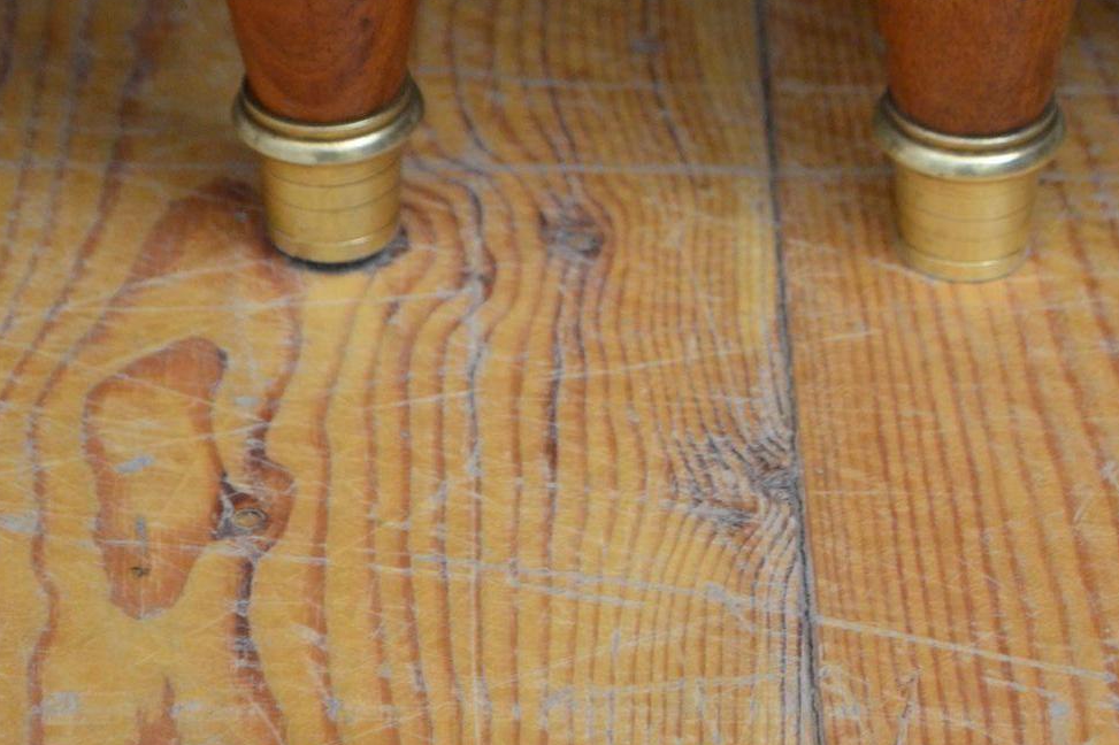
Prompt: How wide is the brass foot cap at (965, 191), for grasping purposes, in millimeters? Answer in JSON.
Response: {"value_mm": 27}

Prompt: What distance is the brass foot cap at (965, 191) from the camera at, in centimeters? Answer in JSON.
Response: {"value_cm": 81.4}

